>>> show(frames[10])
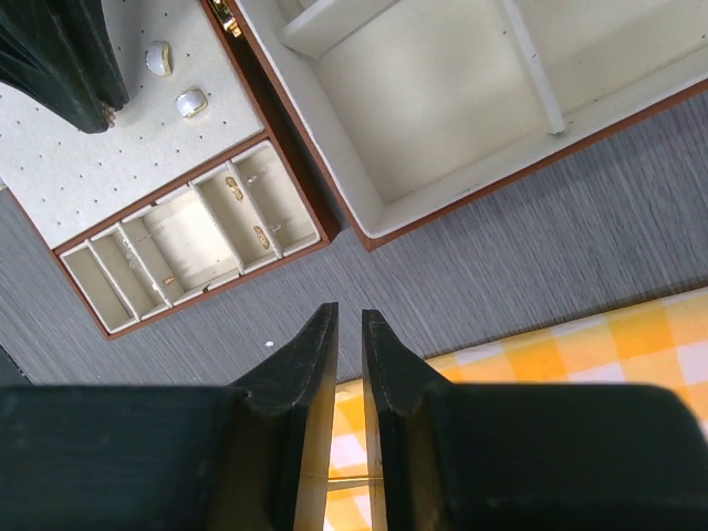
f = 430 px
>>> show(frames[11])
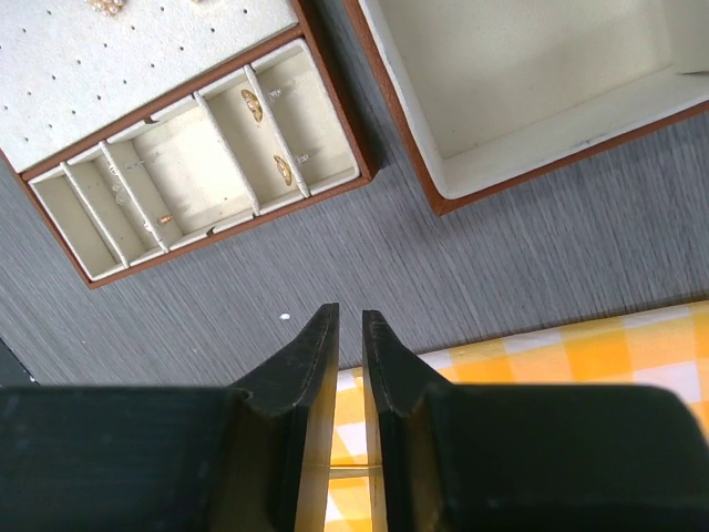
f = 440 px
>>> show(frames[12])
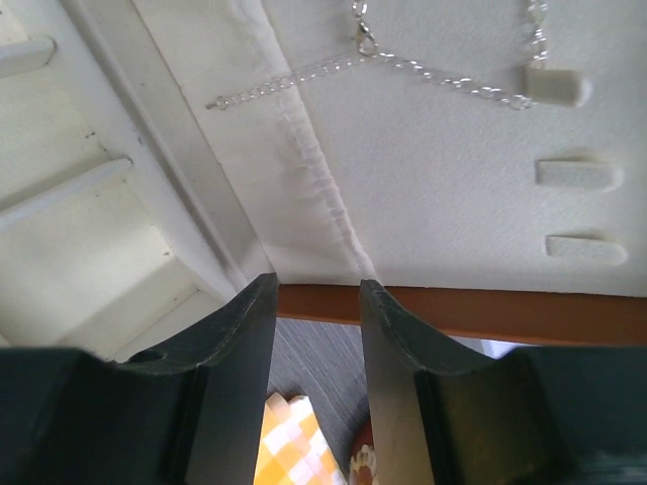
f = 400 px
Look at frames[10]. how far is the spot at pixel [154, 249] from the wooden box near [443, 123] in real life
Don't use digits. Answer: seven inches
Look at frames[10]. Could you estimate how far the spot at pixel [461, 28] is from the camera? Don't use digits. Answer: seven inches
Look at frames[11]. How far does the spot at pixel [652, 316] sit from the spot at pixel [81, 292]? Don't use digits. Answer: twelve inches
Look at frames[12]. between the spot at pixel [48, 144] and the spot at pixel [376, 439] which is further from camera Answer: the spot at pixel [48, 144]
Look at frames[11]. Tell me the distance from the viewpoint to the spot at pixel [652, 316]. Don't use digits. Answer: eight inches
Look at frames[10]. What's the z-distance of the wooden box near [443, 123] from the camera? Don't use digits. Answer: eight inches
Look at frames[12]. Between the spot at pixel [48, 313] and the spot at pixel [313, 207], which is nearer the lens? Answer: the spot at pixel [313, 207]
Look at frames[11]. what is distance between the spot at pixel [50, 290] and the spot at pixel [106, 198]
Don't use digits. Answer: three inches
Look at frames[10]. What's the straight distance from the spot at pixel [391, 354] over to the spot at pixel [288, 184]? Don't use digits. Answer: six inches
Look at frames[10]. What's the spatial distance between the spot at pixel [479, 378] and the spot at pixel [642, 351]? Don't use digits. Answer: three inches
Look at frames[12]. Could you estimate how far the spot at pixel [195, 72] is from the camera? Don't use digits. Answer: five inches
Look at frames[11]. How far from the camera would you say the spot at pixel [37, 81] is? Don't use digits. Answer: seven inches
